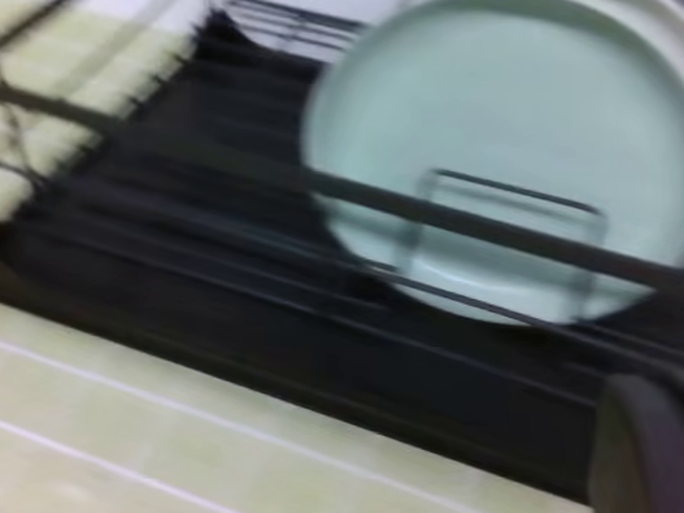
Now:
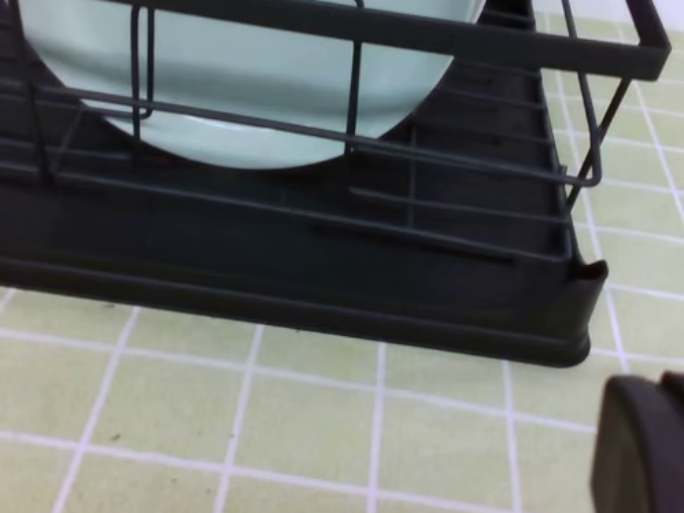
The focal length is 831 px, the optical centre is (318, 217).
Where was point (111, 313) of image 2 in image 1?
[364, 440]
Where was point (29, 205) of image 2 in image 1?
[307, 335]
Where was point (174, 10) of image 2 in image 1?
[449, 231]
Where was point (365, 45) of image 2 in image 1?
[598, 234]
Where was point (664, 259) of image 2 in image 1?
out of view
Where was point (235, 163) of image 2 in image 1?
[471, 317]
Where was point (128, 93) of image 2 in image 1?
[389, 247]
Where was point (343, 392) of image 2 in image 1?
out of view
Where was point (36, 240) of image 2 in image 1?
[311, 368]
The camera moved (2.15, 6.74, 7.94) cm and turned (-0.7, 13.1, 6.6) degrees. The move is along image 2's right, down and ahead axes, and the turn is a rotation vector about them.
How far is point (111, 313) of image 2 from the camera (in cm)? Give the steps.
Match in image 1: (364, 440)
Lens distortion: small
Corrected for the turn = (364, 440) rotated by (0.7, -13.1, -6.6) degrees = (198, 436)
Shift in y = 436 - 313 = 123 px
Pixels from centre = 436 - 217 = 219 px
Depth = (focal length · move down - pixels from centre · move ahead) / shift = (831 · 6.74 - 219 · 7.94) / 123 = (5600.94 - 1738.86) / 123 = 3862.08 / 123 = 31.4 cm
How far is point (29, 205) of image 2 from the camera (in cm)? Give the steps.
Match in image 1: (307, 335)
Lens distortion: small
Corrected for the turn = (307, 335) rotated by (0.7, -13.1, -6.6) degrees = (127, 339)
Shift in y = 339 - 205 = 134 px
Pixels from centre = 339 - 217 = 122 px
Depth = (focal length · move down - pixels from centre · move ahead) / shift = (831 · 6.74 - 122 · 7.94) / 134 = (5600.94 - 968.68) / 134 = 4632.26 / 134 = 34.6 cm
